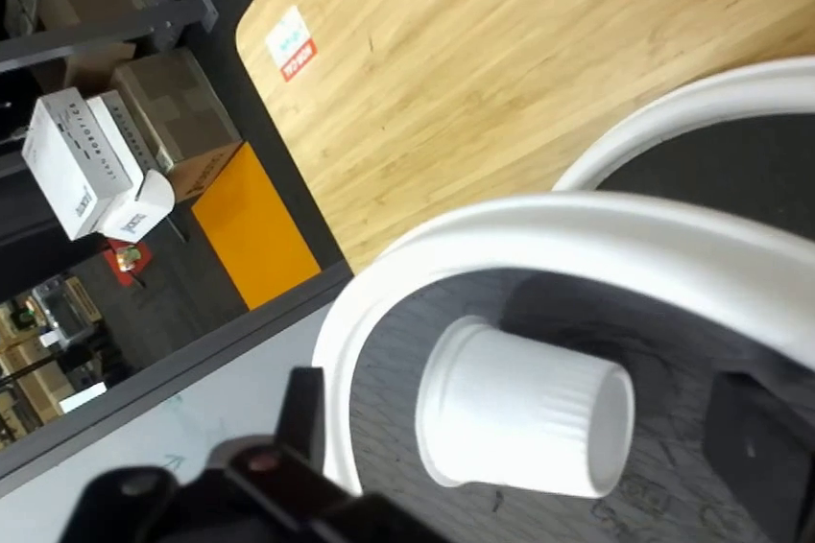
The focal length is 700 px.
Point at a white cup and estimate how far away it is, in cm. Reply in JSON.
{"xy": [527, 404], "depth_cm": 18.0}
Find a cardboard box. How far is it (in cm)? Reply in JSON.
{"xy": [181, 119], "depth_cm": 205.7}
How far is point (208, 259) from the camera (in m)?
2.770
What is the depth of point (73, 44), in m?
1.755
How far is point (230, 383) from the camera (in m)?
1.009
